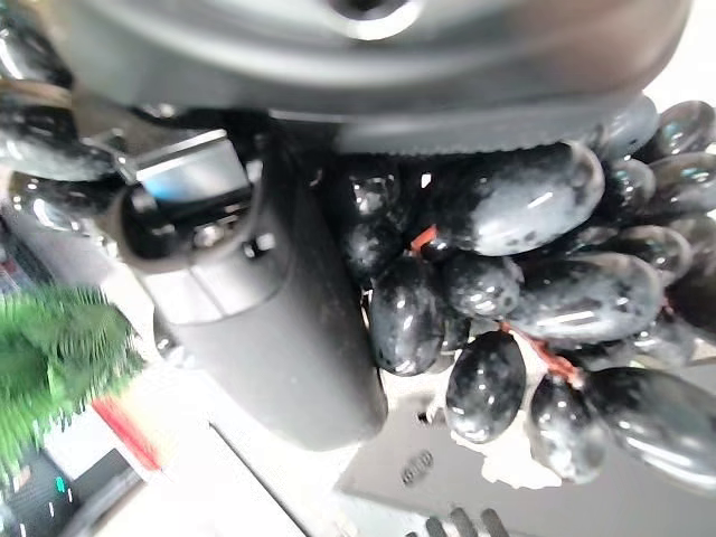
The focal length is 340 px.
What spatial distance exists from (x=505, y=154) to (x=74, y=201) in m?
0.10

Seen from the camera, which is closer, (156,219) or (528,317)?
(156,219)

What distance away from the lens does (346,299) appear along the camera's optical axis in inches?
3.19

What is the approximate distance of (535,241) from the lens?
7.1 cm

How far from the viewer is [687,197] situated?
92 mm

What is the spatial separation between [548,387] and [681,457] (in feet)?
0.10

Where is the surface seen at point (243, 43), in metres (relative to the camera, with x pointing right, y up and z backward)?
(-0.015, 0.030, -0.043)

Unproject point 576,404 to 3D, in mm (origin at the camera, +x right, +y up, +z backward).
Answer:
(62, -36, -95)

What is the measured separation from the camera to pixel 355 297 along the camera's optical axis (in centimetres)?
8.7

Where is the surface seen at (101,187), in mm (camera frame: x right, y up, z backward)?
(-65, 23, -86)

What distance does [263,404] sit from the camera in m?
0.08

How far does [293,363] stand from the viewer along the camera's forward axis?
73 millimetres

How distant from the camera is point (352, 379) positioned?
88 mm

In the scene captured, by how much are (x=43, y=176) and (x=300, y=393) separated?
0.08m

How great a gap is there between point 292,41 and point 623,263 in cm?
8.1

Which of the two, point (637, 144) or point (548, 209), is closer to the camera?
point (548, 209)

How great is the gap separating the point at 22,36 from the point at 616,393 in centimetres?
17.1

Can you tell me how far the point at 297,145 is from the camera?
0.206ft

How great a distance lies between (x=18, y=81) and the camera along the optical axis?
2.87 inches

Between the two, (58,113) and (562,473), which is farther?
(562,473)
